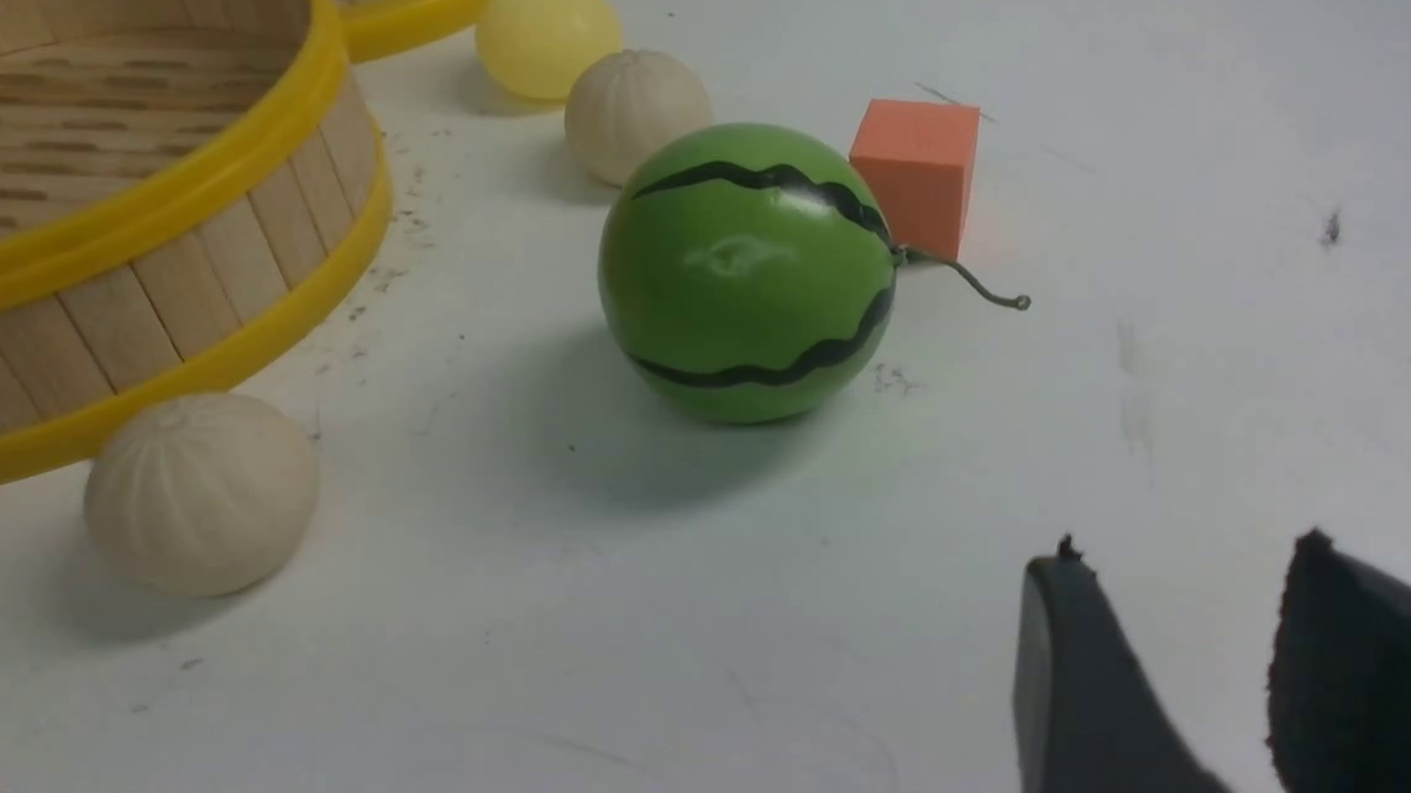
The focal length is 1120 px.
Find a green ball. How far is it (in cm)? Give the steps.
Position in the image: (746, 273)
Edge pixels: (651, 156), (844, 385)
Size in the image = √((844 − 651)² + (385 − 156)²) = 299 px
Real size ≈ 7.2 cm
Depth = focal length × real size ÷ size in the image = 1120 × 7.2 ÷ 299 = 27.0 cm
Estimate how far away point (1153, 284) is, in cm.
32.5
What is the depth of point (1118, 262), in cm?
33.3
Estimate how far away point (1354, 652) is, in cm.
9.3
